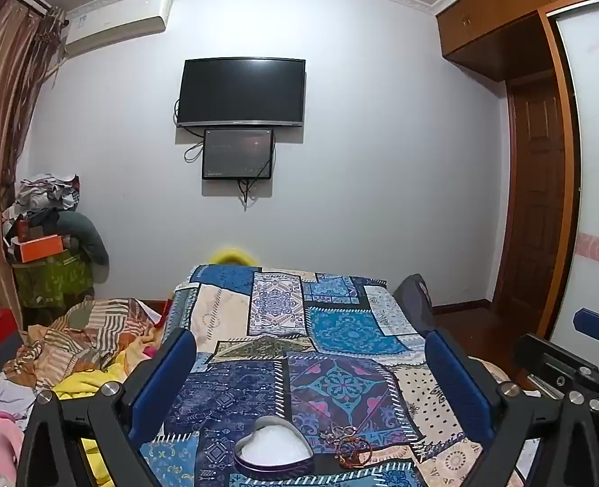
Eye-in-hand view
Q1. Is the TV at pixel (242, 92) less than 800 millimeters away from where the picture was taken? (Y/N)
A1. N

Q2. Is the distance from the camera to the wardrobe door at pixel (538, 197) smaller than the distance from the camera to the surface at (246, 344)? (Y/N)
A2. N

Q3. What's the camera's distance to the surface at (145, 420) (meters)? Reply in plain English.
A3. The depth of the surface at (145, 420) is 0.064 meters.

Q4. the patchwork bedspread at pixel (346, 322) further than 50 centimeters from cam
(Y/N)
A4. Y

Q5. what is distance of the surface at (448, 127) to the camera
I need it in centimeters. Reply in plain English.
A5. The surface at (448, 127) has a depth from the camera of 163.5 centimeters.

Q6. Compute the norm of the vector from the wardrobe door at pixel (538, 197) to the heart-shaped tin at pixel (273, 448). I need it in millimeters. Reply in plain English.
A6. The segment joining the wardrobe door at pixel (538, 197) and the heart-shaped tin at pixel (273, 448) has a length of 2167 millimeters.

